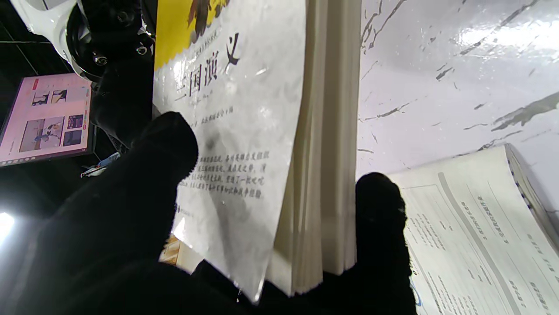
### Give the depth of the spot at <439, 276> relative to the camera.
26.9 cm

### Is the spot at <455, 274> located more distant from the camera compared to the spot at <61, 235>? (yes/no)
Yes

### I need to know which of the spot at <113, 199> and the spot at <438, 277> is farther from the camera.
The spot at <438, 277>

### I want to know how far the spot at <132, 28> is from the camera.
18.4 cm

